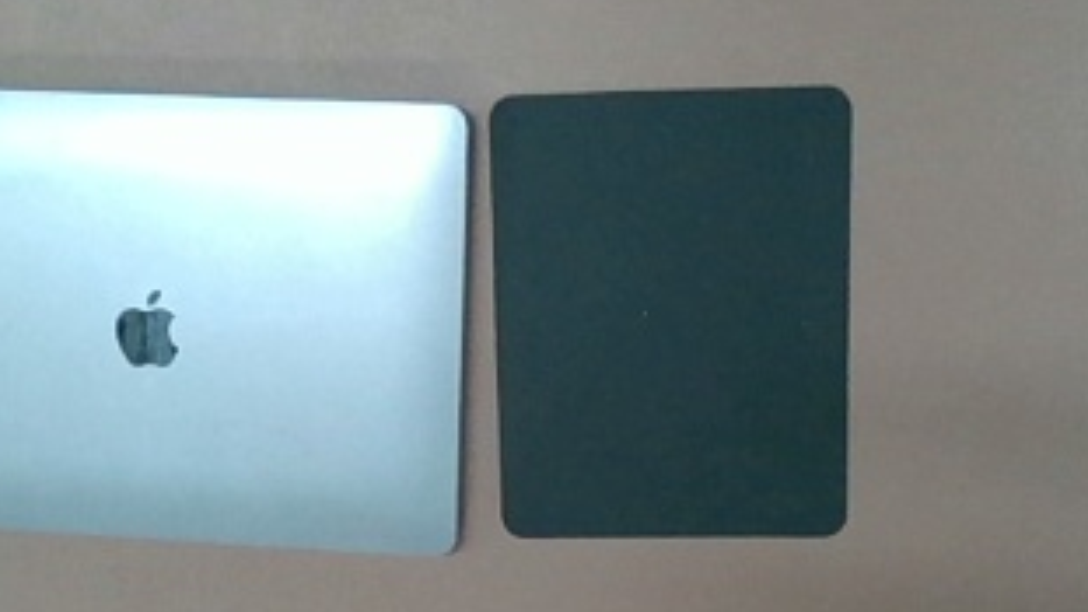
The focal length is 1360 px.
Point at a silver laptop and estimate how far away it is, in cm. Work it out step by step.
Position in the image: (141, 316)
Edges: (139, 537), (151, 97)
Size in the image = sqrt((151 - 139)^2 + (537 - 97)^2) = 440 px
True size ≈ 21.1 cm
Depth = focal length * true size / size in the image = 1360 * 21.1 / 440 = 65.2 cm
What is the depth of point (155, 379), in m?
0.650
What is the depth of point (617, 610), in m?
0.661
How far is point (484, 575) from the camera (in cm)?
66.2
